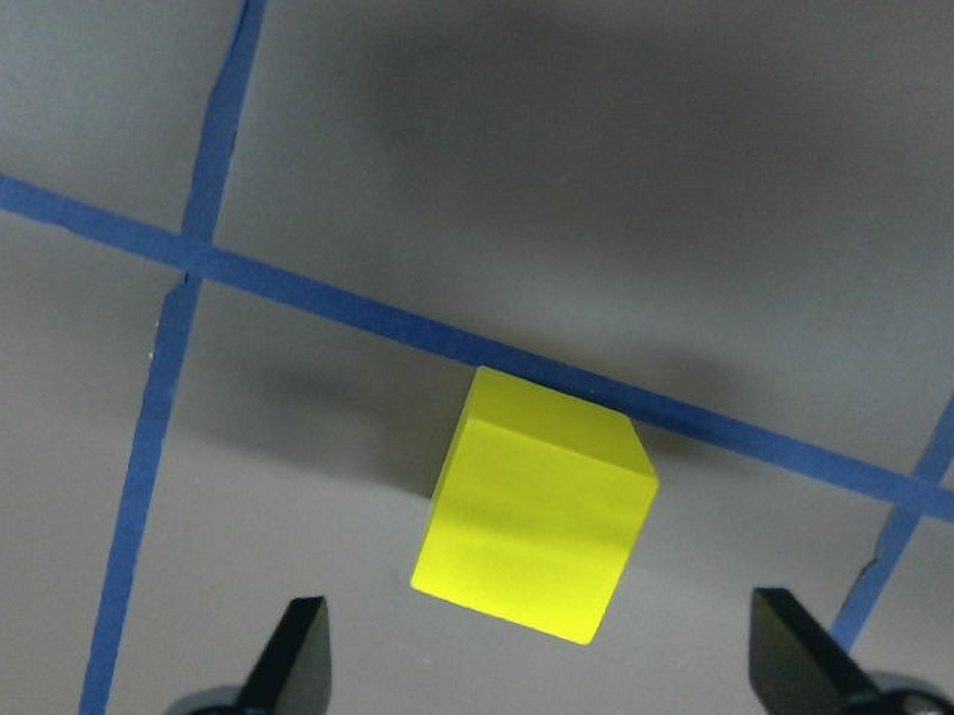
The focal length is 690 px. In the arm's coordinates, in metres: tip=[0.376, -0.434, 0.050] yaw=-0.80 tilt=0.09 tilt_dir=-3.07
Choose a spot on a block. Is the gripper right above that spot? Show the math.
Block: pixel (547, 483)
Spot straight below the gripper: (534, 583)
Gap right in the picture ~ 0.003 m
Gap up in the picture ~ 0.026 m
Picture right, in the arm's axes = (cos(yaw), sin(yaw)) = (cos(-0.80), sin(-0.80)) = (0.697, -0.717)
Picture up, in the arm's axes = (-sin(yaw), cos(yaw)) = (0.717, 0.697)
Move = gap right * picture right + gap up * picture up = 0.003 * (0.697, -0.717) + 0.026 * (0.717, 0.697) = (0.021, 0.016) m
New position = tip + move = (0.376, -0.434) + (0.021, 0.016) = (0.397, -0.418) m
Distance to move = sqrt(0.021**2 + 0.016**2) = 0.026 m
Lined up (within 0.02 m)? 0.026 >= 0.02, so no
